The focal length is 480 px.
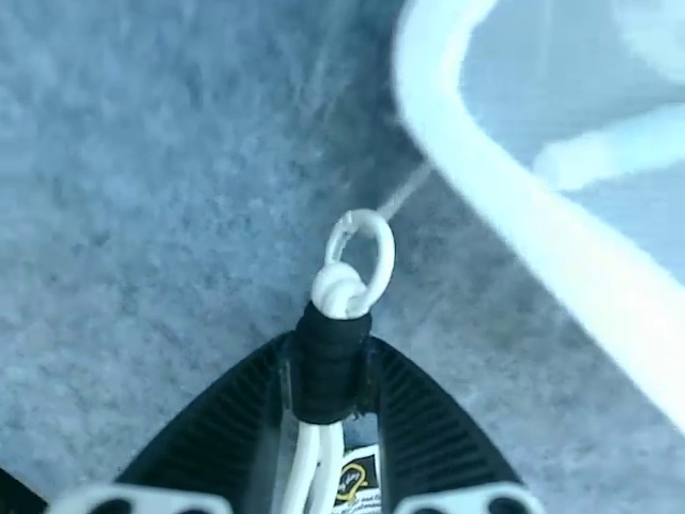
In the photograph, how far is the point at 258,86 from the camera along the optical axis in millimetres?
105

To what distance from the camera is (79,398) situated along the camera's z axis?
143 mm

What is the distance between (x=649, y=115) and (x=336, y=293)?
0.259 feet

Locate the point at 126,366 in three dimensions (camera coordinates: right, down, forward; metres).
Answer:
(-0.065, 0.031, 0.138)

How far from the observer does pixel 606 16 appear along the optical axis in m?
0.097

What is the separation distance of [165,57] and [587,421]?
14.7cm

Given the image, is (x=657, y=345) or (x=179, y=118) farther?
(x=657, y=345)

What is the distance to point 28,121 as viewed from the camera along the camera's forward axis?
4.27 inches

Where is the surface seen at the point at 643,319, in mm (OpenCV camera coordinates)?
(76, 16, 128)

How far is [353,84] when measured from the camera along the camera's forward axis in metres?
0.104

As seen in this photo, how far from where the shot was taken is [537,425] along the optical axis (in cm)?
14.4

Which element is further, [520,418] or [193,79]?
[520,418]

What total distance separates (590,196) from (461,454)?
0.067 m

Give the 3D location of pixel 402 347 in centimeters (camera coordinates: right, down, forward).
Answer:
(1.3, 2.5, 13.3)

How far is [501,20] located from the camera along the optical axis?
0.322ft

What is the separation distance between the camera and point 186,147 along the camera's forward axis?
0.364ft

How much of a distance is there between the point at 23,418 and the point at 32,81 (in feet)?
0.332

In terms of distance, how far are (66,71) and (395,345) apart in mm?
102

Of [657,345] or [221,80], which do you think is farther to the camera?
[657,345]

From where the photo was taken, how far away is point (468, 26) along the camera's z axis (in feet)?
0.324

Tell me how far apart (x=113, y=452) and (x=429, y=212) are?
12.3 centimetres
